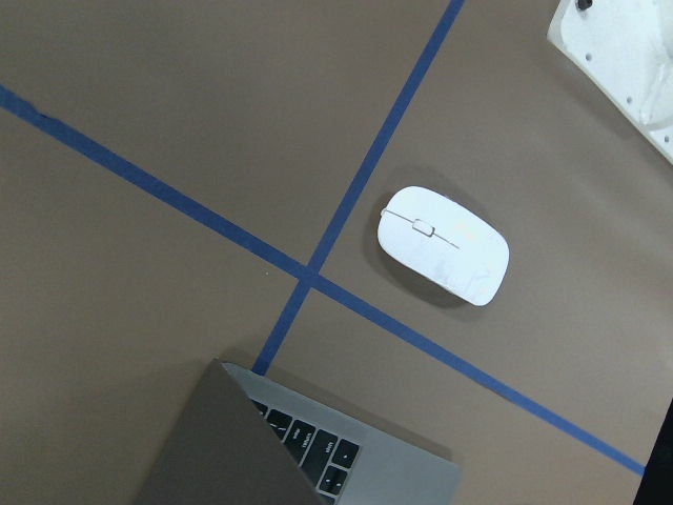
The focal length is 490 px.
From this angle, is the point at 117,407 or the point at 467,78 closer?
the point at 117,407

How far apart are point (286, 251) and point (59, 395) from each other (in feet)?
0.508

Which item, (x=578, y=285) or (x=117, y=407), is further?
(x=578, y=285)

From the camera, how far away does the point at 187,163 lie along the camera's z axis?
296 millimetres

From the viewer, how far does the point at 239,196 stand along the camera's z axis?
0.309m

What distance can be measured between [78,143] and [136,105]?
1.53 inches

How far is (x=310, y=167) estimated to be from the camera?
1.071ft

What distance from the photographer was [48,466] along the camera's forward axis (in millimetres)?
273

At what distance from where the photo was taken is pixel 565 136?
0.409 metres

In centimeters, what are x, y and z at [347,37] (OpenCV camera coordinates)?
(0.8, -14.8, 33.3)

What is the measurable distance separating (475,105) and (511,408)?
244 mm

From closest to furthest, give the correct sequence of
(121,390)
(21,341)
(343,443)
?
1. (21,341)
2. (121,390)
3. (343,443)

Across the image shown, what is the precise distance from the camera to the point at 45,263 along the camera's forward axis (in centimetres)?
27.0

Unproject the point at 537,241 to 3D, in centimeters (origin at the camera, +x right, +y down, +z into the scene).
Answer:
(16.6, -1.1, 40.2)

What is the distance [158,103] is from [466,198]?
22.7cm

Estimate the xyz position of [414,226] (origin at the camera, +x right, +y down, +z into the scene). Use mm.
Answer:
(54, -19, 339)

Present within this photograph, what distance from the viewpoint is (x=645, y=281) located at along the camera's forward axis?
450mm

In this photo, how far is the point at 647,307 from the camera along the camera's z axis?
452 mm

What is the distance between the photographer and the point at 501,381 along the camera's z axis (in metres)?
0.393

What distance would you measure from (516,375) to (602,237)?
0.146 metres

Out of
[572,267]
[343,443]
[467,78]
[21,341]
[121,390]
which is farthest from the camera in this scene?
[572,267]

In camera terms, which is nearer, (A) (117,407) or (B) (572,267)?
(A) (117,407)
